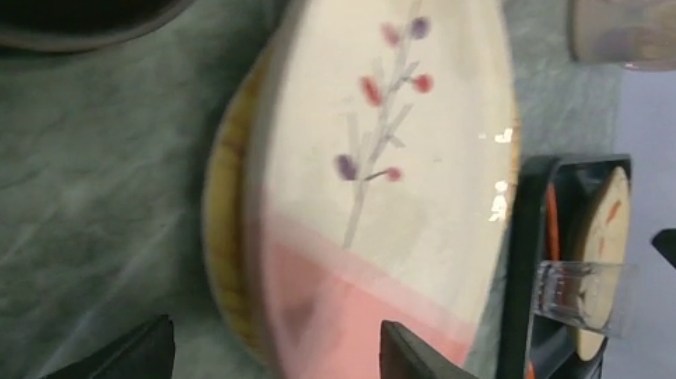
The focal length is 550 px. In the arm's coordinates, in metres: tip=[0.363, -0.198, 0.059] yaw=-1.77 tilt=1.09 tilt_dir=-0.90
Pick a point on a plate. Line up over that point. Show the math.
Plate: at (378, 178)
Spot straight below the gripper: (271, 329)
Offset right in the picture ≈ 0.056 m
Offset up in the picture ≈ 0.042 m
Picture right, in the arm's axes = (cos(yaw), sin(yaw)) = (cos(-1.77), sin(-1.77)) = (-0.198, -0.980)
Picture up, in the arm's axes = (-sin(yaw), cos(yaw)) = (0.980, -0.198)
Move = offset right × picture right + offset up × picture up = 0.056 × (-0.198, -0.980) + 0.042 × (0.980, -0.198) = (0.030, -0.063) m
New position = tip + move = (0.363, -0.198) + (0.030, -0.063) = (0.393, -0.261) m
Distance to move = √(0.030² + (-0.063)²) = 0.070 m
Lined up before the move (within 0.02 m)? 0.070 ≥ 0.02, so no
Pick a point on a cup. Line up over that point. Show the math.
Cup: at (587, 295)
Spot straight below the gripper: (271, 329)
Offset right in the picture ≈ 0.391 m
Offset up in the picture ≈ -0.048 m (measured parallel to the ground, though from here the point appears above the landing spot)
Picture right, in the arm's axes = (cos(yaw), sin(yaw)) = (cos(-1.77), sin(-1.77)) = (-0.198, -0.980)
Picture up, in the arm's axes = (-sin(yaw), cos(yaw)) = (0.980, -0.198)
Move = offset right × picture right + offset up × picture up = 0.391 × (-0.198, -0.980) + (-0.048) × (0.980, -0.198) = (-0.124, -0.374) m
New position = tip + move = (0.363, -0.198) + (-0.124, -0.374) = (0.239, -0.572) m
Distance to move = √((-0.124)² + (-0.374)²) = 0.394 m
Lined up before the move (within 0.02 m)? 0.394 ≥ 0.02, so no
